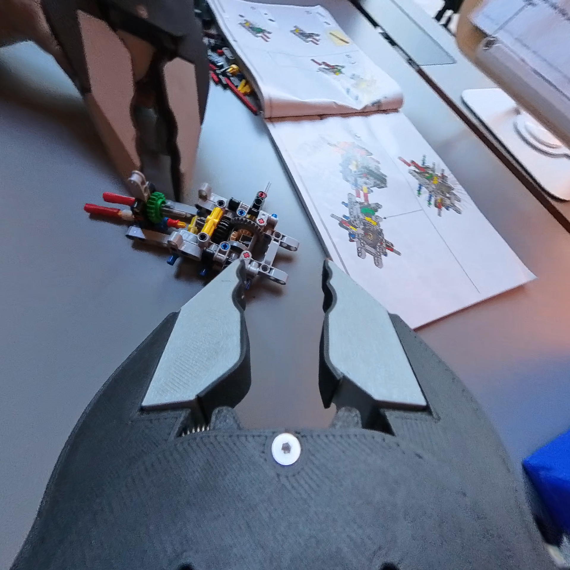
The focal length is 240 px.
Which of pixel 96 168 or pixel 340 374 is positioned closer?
pixel 340 374

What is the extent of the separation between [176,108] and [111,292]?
14.3 cm

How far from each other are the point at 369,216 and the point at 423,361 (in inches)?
7.43

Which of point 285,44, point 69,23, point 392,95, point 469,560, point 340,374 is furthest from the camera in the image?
point 285,44

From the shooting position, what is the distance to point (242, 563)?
0.037 meters

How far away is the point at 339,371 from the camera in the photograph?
7.0 centimetres

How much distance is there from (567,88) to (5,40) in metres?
0.541

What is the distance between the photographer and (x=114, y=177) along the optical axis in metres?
0.204

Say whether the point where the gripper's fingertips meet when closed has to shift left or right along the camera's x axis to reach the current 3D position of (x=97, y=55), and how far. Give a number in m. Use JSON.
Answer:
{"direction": "left", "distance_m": 0.112}

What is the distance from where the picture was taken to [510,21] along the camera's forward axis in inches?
10.57

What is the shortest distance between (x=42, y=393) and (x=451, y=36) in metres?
0.782

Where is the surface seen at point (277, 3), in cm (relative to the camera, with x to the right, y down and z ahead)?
(-1.2, -44.8, 38.1)

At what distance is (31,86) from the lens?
227 millimetres

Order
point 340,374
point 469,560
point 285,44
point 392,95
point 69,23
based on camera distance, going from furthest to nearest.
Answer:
point 285,44 → point 392,95 → point 69,23 → point 340,374 → point 469,560

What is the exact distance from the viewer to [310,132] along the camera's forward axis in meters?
0.268

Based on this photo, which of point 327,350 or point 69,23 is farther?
point 69,23

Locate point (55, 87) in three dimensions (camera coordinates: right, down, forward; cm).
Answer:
(-22.3, -19.2, 23.2)

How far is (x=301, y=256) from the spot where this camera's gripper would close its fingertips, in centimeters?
5.7

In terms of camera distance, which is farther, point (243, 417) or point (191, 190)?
point (191, 190)

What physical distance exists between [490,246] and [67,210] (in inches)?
15.23

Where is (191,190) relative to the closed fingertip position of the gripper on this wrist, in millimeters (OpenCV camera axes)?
(-83, -70, 60)

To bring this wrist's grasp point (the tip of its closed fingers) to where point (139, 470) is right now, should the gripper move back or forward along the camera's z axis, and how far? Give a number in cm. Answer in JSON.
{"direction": "back", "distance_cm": 10.6}

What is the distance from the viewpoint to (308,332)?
181 millimetres

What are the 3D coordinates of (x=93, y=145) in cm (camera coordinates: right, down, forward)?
(-17.1, -12.5, 21.4)

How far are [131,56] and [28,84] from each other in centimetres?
14.9

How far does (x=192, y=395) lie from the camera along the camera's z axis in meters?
0.064

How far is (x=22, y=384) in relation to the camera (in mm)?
139
